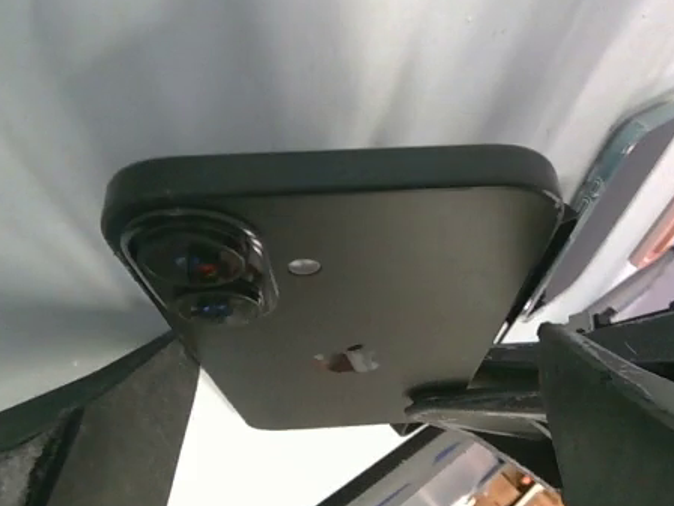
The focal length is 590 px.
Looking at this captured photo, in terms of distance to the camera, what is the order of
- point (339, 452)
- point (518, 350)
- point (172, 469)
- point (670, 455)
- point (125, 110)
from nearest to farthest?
point (670, 455) < point (125, 110) < point (172, 469) < point (518, 350) < point (339, 452)

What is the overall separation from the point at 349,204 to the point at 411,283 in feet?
0.094

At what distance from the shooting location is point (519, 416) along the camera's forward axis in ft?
0.566

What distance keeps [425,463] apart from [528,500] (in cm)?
422.0

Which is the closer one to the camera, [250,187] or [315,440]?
[250,187]

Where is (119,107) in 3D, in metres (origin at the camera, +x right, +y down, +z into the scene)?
(-0.036, -0.024, 0.099)

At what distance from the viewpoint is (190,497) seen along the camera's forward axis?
0.219 m

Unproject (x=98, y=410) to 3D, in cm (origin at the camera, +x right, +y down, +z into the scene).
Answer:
(-3.9, 2.6, 9.8)

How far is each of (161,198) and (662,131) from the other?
28.9cm

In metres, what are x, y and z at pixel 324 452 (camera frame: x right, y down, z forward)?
(-0.006, 0.101, 0.295)

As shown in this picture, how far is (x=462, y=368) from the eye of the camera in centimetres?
15.3

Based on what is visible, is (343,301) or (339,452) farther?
(339,452)

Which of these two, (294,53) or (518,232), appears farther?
(294,53)

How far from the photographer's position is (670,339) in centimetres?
17.2

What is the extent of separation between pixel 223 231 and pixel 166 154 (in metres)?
0.031

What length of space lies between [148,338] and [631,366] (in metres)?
0.106

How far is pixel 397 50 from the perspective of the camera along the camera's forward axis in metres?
0.136

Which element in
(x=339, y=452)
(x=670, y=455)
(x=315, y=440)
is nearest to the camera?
(x=670, y=455)

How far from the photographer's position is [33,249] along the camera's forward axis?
10.5 centimetres

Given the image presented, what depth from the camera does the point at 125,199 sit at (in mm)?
85

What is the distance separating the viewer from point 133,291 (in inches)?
5.07

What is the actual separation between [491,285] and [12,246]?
0.277 feet

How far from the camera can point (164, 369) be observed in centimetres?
12.9
